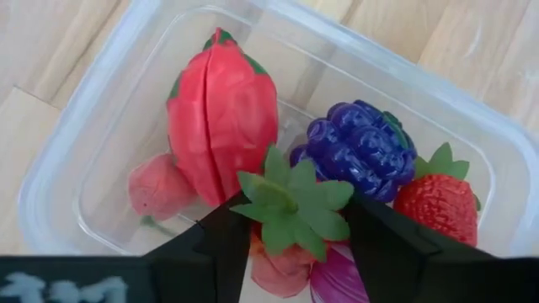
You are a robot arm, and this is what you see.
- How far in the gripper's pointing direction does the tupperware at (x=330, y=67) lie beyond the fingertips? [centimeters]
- 7 cm.
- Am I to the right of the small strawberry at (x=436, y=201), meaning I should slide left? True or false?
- False.
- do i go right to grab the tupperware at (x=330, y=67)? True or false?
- True.
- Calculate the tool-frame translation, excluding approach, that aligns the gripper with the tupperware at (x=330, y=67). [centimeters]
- 2 cm to the right / 5 cm up.
